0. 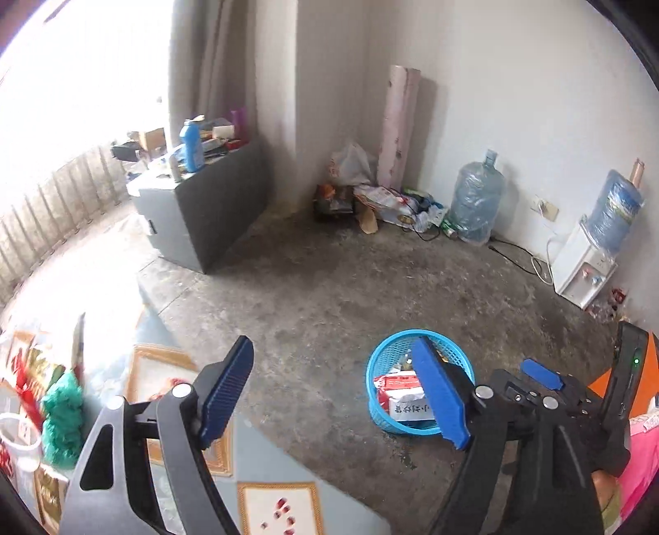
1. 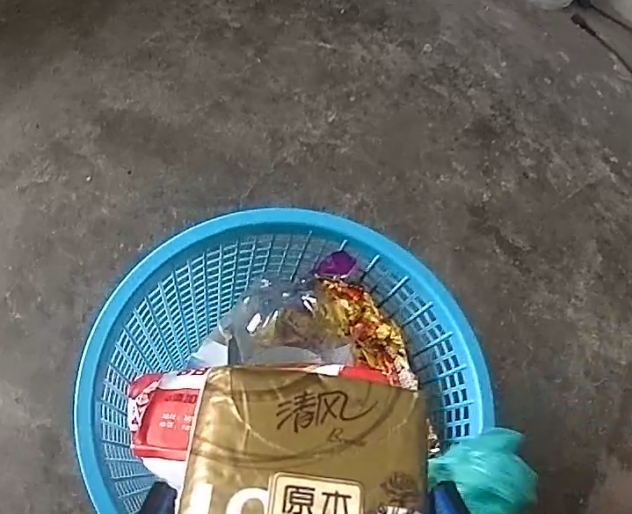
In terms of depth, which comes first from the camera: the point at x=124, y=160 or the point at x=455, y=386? the point at x=455, y=386
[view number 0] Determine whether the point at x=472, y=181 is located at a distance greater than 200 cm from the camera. no
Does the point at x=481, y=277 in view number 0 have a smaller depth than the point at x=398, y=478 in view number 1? no
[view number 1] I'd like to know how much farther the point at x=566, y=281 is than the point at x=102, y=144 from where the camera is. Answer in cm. around 8.7 cm
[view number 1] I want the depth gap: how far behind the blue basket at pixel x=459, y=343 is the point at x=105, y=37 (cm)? around 29.8 cm
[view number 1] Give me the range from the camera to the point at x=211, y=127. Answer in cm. around 61.1 cm
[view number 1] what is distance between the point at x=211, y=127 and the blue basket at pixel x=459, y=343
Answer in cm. around 40.2 cm
